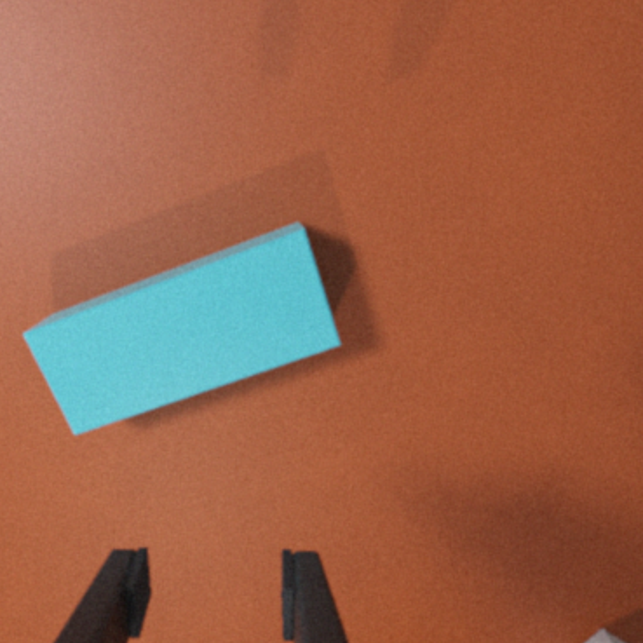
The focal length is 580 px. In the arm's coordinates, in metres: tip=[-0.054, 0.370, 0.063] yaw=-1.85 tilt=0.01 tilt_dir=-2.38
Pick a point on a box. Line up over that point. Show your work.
Box: pixel (185, 330)
Where the gripper would land: (237, 370)
Error right in the picture: about -0.018 m
Error up in the picture: about 0.027 m
Picture right, in the arm's axes = (cos(yaw), sin(yaw)) = (cos(-1.85), sin(-1.85)) = (-0.276, -0.961)
Picture up, in the arm's axes = (-sin(yaw), cos(yaw)) = (0.961, -0.276)
Move = error right * picture right + error up * picture up = -0.018 * (-0.276, -0.961) + 0.027 * (0.961, -0.276) = (0.031, 0.010) m
Goal = tip + move = (-0.054, 0.370) + (0.031, 0.010) = (-0.023, 0.380) m
Distance to move = sqrt(0.031^2 + 0.010^2) = 0.033 m
Lined up before the move (within 0.02 m)? 0.033 >= 0.02, so no
